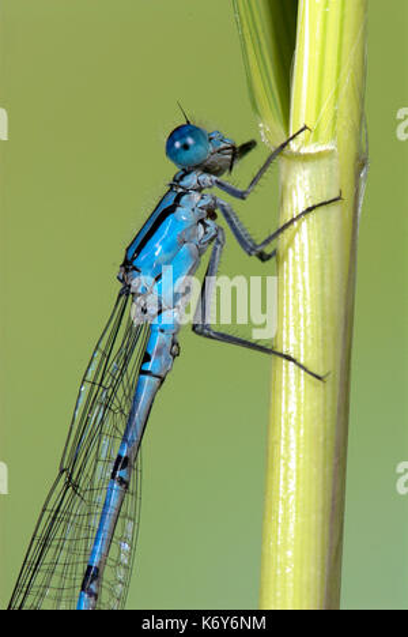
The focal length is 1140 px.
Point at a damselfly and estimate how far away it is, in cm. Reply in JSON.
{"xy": [136, 377], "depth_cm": 4.3}
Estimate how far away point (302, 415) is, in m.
0.03
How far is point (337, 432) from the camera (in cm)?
3.1
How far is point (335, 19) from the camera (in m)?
0.03
